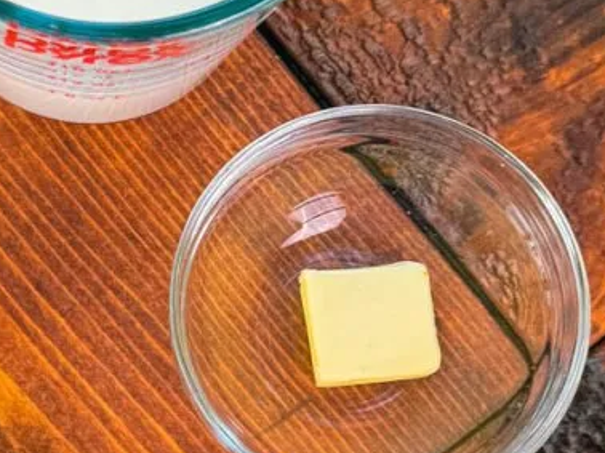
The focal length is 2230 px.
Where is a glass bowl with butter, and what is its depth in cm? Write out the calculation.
Pixel: (381, 308)
Endpoints: (184, 232), (575, 383)
Span in the image = sqrt((575 - 184)^2 + (383 - 232)^2) = 419 px
True span ≈ 10.6 cm
Depth = focal length * true span / span in the image = 2230 * 10.6 / 419 = 56.4 cm
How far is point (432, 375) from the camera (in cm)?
56.6
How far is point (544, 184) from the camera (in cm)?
56.3
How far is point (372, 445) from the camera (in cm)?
56.6
